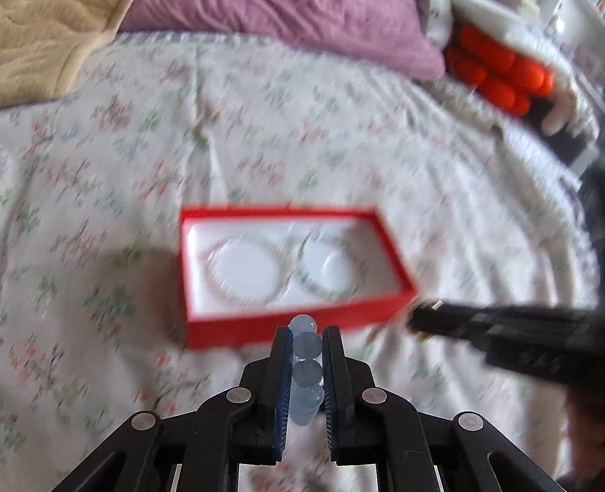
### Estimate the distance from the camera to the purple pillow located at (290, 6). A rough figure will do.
49 centimetres.

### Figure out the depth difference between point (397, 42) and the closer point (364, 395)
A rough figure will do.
52 centimetres.

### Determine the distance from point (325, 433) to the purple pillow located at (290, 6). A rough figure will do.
71 centimetres.

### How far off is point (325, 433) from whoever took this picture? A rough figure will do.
19 centimetres.

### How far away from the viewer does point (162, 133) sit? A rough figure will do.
32 centimetres.

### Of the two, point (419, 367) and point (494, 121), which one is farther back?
Point (494, 121).

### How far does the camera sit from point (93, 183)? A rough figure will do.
25 centimetres.

